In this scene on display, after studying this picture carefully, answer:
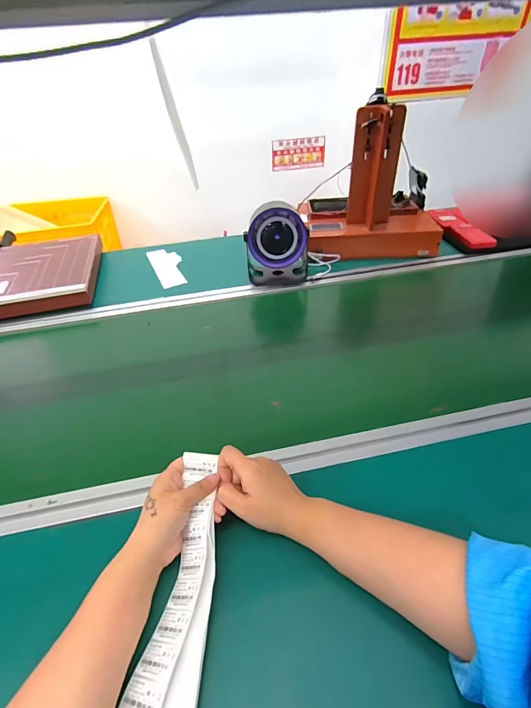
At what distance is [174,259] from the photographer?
91.9 centimetres

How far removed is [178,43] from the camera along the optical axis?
1.626 meters

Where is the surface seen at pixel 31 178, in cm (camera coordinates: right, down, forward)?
(-107.2, -79.8, 170.5)

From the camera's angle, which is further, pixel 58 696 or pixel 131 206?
pixel 131 206

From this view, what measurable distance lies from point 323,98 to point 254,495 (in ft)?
6.278

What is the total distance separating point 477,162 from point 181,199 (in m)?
1.396

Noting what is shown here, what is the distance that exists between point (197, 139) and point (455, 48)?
3.714ft

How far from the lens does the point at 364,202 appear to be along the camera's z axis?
2.793ft

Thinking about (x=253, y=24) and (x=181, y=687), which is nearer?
(x=181, y=687)

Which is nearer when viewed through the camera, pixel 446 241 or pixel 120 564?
pixel 120 564

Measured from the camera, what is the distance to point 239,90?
69.68 inches

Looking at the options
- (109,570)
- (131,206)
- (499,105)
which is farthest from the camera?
(131,206)

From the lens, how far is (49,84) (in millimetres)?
1541

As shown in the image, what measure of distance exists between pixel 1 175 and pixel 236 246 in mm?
1428

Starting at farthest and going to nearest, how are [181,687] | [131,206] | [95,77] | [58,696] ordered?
[131,206]
[95,77]
[181,687]
[58,696]

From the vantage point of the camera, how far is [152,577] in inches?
13.15

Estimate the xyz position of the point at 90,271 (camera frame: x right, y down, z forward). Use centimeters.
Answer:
(-38.3, -17.9, 80.8)

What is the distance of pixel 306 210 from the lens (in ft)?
3.264

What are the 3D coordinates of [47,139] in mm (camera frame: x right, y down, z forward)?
(-957, -938, 1644)

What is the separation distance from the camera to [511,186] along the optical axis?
1.424m

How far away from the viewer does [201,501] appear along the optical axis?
0.385 metres

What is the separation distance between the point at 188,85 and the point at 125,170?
0.472 meters

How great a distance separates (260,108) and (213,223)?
1.894 ft
